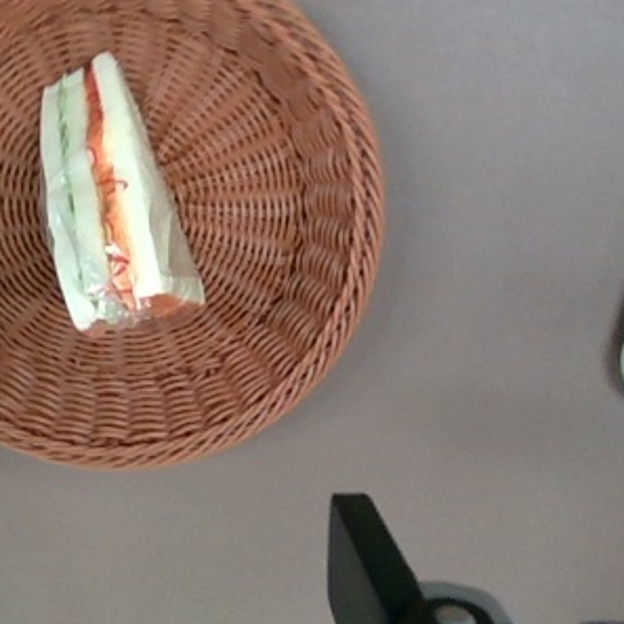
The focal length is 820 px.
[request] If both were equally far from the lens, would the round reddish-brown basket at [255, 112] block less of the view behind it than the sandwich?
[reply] No
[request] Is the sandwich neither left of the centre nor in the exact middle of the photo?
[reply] No
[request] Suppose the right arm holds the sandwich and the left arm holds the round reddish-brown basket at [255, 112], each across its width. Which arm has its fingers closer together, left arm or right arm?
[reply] Right arm
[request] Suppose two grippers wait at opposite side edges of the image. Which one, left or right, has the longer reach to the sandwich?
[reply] Right
